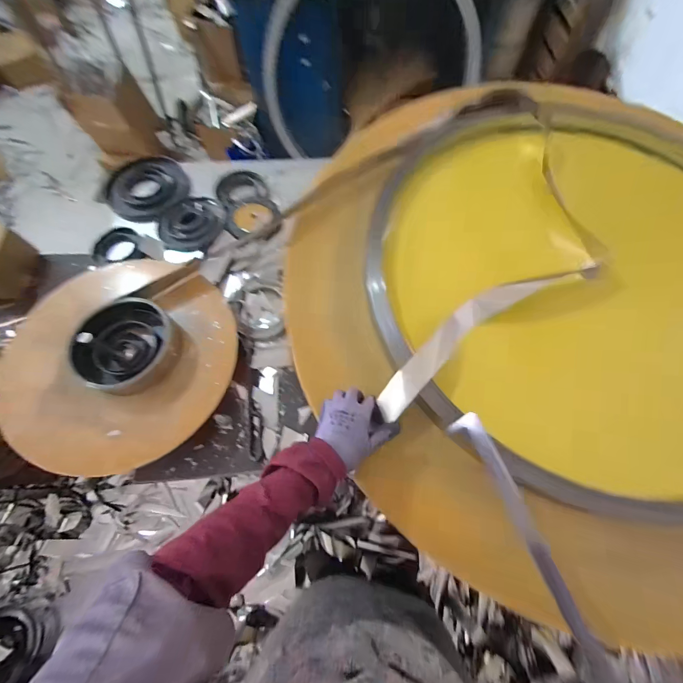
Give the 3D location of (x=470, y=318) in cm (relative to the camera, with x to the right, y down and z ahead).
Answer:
(23.6, -4.2, 58.0)

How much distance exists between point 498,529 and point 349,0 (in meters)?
2.172

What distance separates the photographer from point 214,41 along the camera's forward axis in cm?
165.3

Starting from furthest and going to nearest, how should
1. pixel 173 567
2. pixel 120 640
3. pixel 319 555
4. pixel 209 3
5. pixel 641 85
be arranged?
pixel 209 3, pixel 641 85, pixel 319 555, pixel 173 567, pixel 120 640

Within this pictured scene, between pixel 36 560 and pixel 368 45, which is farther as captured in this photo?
pixel 368 45

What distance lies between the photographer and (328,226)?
26.26 inches

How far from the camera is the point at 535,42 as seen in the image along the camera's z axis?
141.5 centimetres

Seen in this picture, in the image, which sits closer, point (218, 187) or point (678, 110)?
point (218, 187)

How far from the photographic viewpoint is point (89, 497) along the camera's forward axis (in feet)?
3.868

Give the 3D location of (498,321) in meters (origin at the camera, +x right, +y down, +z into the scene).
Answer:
(0.503, -0.064, 1.010)

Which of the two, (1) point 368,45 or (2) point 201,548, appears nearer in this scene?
(2) point 201,548

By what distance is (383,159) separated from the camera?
2.290ft

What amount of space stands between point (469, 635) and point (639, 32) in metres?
2.235

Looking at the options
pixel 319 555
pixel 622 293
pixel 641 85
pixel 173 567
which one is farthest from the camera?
pixel 641 85

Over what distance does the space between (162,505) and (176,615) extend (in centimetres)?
121.7

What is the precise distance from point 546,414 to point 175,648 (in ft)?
3.208

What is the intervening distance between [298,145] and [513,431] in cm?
154.3

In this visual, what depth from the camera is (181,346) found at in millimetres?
576

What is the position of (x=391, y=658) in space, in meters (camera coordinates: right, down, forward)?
(0.057, 0.355, 0.350)

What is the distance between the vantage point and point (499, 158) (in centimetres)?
71.3

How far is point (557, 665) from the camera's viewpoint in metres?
0.929

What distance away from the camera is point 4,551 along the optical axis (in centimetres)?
113.1

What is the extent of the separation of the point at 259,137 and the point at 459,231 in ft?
4.138
